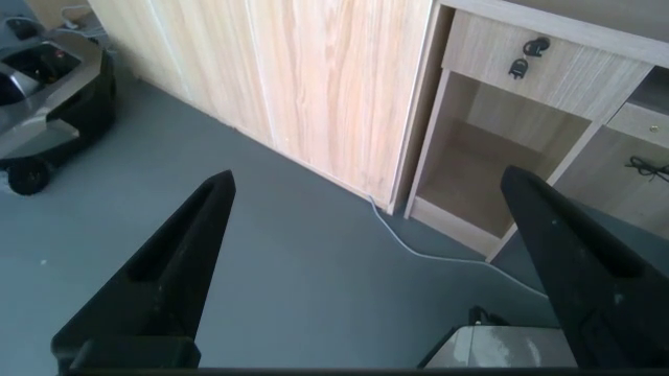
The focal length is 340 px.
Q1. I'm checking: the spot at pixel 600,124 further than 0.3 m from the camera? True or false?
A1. True

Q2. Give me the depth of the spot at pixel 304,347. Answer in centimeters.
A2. Roughly 77.5 cm

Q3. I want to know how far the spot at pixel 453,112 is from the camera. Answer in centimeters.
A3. Roughly 79.7 cm

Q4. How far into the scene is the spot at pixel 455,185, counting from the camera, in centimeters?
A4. Roughly 92.9 cm

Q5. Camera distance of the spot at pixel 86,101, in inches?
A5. Roughly 40.2 in

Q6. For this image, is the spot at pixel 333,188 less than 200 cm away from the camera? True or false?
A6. True

